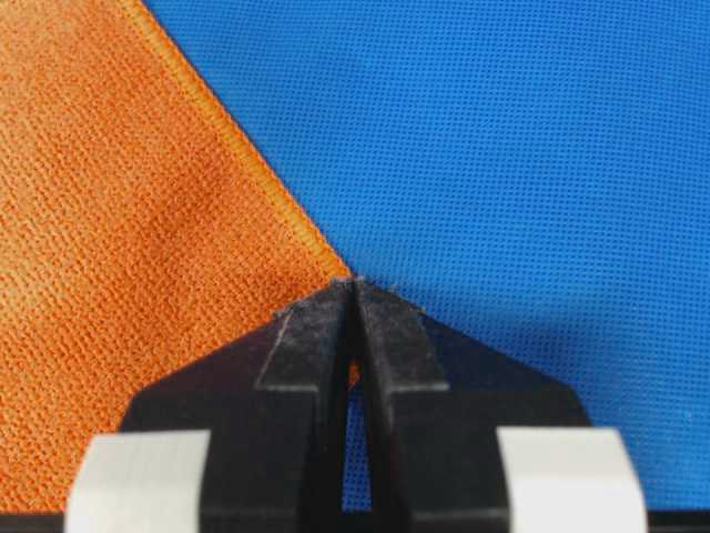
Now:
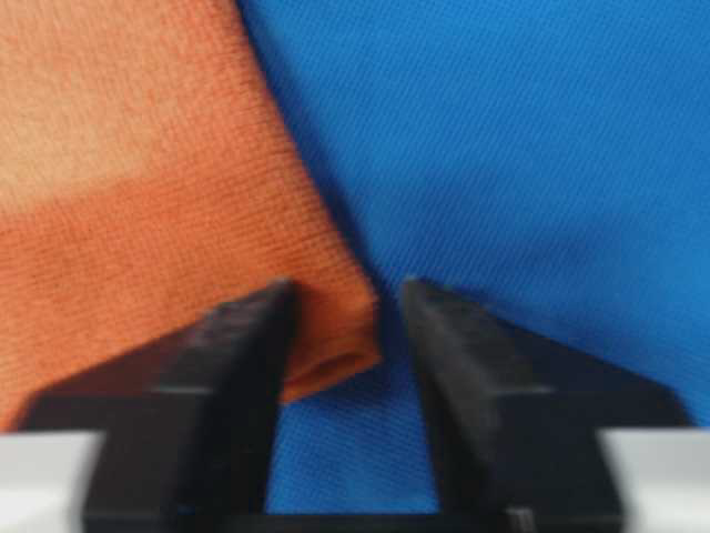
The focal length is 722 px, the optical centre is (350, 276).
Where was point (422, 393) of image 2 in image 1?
on the gripper
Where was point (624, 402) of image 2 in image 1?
on the gripper
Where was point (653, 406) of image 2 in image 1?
on the gripper
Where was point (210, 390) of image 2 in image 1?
on the gripper
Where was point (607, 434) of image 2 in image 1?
on the gripper
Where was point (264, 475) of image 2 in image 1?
on the gripper
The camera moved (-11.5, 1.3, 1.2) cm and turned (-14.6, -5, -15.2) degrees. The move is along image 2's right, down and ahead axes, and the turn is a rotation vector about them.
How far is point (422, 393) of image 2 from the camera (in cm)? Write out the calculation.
Same point in image 1: it moves with the camera, so can't triangulate
Depth ≈ 14.1 cm
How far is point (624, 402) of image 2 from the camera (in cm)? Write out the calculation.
Same point in image 1: it moves with the camera, so can't triangulate
Depth ≈ 8.6 cm
